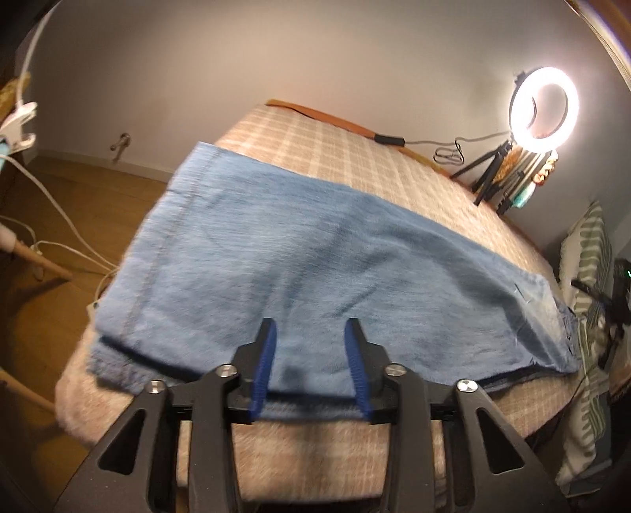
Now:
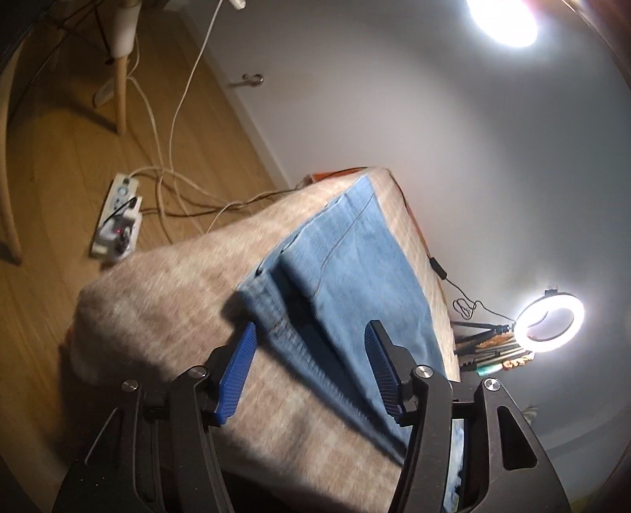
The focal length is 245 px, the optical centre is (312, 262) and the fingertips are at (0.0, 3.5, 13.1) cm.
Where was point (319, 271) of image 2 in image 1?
[131, 304]
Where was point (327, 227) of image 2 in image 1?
[142, 247]
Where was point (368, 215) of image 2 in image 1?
[208, 181]
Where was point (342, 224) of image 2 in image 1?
[163, 225]
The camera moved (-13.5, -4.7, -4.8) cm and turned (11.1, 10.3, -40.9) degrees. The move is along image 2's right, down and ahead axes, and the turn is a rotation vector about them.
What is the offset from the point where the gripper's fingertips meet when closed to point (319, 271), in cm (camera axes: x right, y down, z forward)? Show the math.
Match in image 1: (131, 304)
Lens distortion: too large to triangulate
Depth by eye ~ 14.4 cm
Right of the camera = (x - centre x) * depth / focal length = (319 - 312) * 14.4 / 245 = 0.4 cm
Down from the camera = (y - centre y) * depth / focal length = (271 - 262) * 14.4 / 245 = 0.5 cm
From the fingertips = (right, down, depth) - fingertips = (0.4, 0.5, 14.4) - (0.0, 3.5, 13.1) = (0.4, -3.0, 1.3) cm
Between the fingers? no
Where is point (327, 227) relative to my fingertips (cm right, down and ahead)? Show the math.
Match in image 1: (142, 247)
Lens distortion: too large to triangulate
Depth by eye ~ 17.4 cm
Right of the camera = (x - centre x) * depth / focal length = (327 - 312) * 17.4 / 245 = 1.1 cm
Down from the camera = (y - centre y) * depth / focal length = (227 - 262) * 17.4 / 245 = -2.5 cm
From the fingertips = (right, down, depth) - fingertips = (1.1, -2.5, 17.4) - (0.0, 3.5, 13.1) = (1.1, -6.0, 4.3) cm
Between the fingers? no
